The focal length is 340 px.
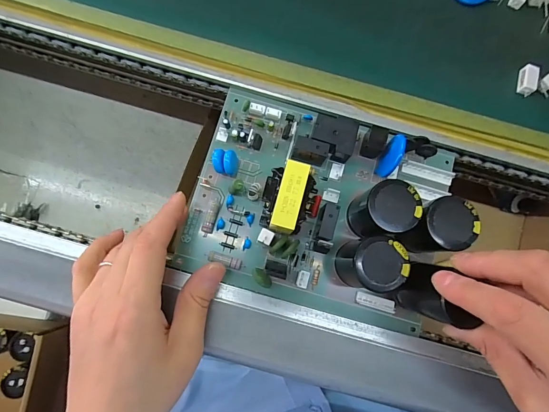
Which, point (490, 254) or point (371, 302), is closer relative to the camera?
point (490, 254)

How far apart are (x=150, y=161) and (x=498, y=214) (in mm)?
396

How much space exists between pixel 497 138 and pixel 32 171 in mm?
437

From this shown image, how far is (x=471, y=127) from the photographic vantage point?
0.848 ft

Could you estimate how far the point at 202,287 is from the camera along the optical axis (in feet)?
0.690

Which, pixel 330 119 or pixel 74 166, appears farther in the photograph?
pixel 74 166

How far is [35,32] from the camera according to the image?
0.885ft

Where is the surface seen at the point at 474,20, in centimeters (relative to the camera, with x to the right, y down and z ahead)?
(17.0, -15.8, 28.8)

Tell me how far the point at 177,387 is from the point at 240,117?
188mm

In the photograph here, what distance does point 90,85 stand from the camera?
0.369 meters

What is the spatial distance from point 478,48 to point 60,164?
0.413m

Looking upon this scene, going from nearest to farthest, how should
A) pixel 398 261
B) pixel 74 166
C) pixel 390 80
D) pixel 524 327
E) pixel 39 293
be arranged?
pixel 524 327, pixel 398 261, pixel 39 293, pixel 390 80, pixel 74 166

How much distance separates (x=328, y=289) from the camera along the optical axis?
0.813 ft

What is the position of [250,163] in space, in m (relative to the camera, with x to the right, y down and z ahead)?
(-0.018, -0.032, 0.259)

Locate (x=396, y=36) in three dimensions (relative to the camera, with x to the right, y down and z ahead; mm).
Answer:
(98, -136, 272)

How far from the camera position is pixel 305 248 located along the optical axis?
9.86 inches

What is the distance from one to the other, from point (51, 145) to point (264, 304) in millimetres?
292

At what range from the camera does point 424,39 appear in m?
0.277

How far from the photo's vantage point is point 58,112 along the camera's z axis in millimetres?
366

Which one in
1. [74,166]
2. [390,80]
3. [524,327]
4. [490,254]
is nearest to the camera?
[524,327]

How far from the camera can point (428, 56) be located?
27.6cm

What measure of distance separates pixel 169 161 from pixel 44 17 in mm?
153
